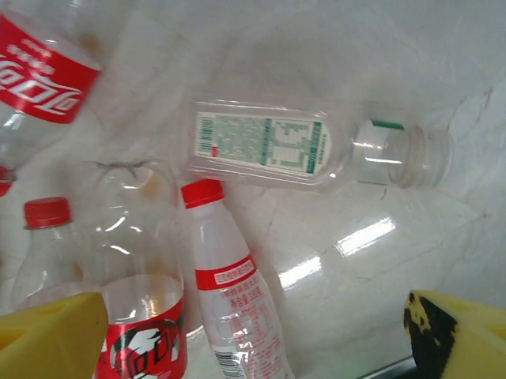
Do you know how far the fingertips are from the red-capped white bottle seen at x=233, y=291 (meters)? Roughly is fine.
0.12 m
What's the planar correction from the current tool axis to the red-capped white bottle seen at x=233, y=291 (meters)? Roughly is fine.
0.01 m to the left, 0.08 m down
